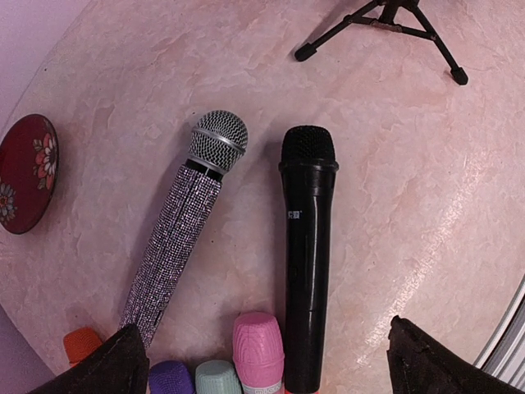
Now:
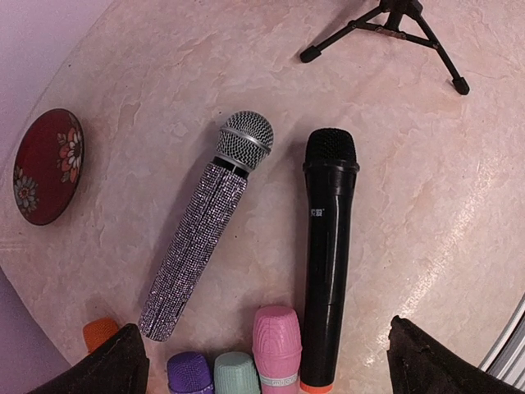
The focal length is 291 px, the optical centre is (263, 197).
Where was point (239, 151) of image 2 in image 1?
[211, 152]
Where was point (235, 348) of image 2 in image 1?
[216, 356]
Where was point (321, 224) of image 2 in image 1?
[299, 227]
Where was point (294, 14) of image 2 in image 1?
[270, 9]
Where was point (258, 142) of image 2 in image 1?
[231, 142]
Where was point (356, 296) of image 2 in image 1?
[340, 300]
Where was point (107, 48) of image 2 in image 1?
[81, 50]
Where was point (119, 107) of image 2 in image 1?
[93, 110]
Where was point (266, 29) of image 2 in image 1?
[241, 26]
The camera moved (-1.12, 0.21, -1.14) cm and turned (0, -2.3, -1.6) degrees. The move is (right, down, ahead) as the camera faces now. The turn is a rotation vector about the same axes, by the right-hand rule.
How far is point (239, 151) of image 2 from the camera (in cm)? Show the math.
In image 1: (211, 152)
Lens distortion: small
Corrected for the turn = (211, 152) rotated by (0, 2.3, 1.6) degrees = (224, 151)
Disparity in x = 224 - 239 = -15 px
Pixels from centre = 224 - 263 = -39 px
Depth = (focal length * move right - pixels from centre * move ahead) / disparity = (291 * (-1.12) - (-39) * (-1.14)) / (-15) = (-325.92 - 44.46) / (-15) = -370.38 / (-15) = 24.7 cm
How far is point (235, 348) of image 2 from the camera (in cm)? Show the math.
In image 1: (216, 356)
Lens distortion: too large to triangulate
Estimated depth ~ 26.9 cm
